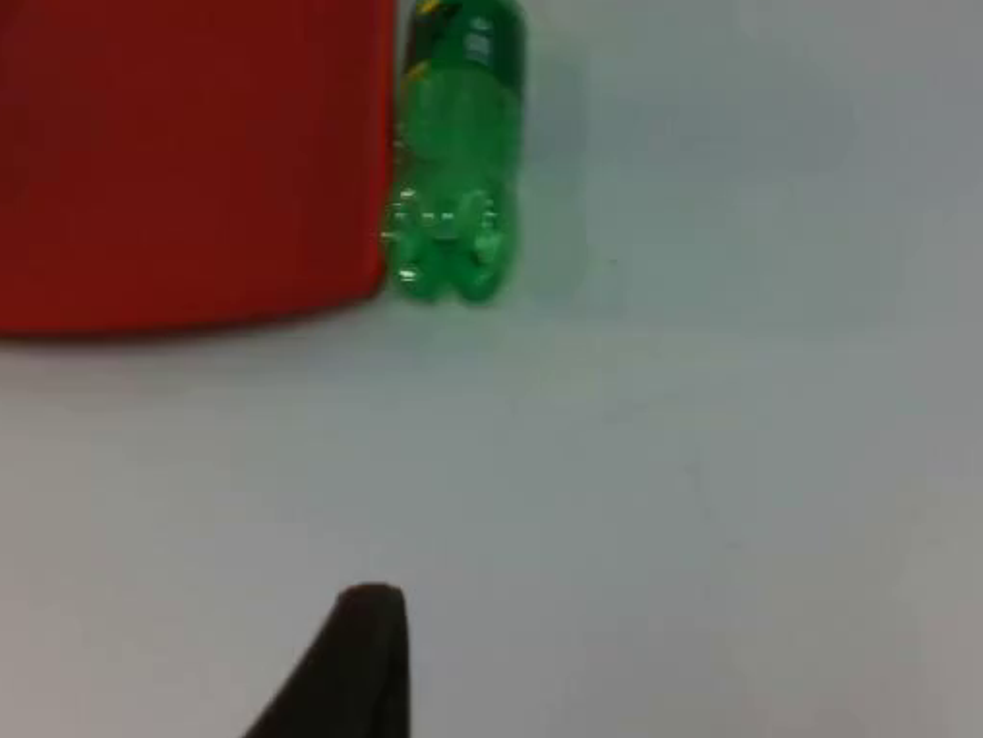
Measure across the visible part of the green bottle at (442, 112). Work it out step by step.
Physical size: about 5.5 cm
Edge pixels: (399, 110), (521, 116)
Size in the image = sqrt((521 - 399)^2 + (116 - 110)^2) = 122 px
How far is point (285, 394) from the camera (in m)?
0.488
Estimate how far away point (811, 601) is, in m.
0.419
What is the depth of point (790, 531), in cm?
43.7
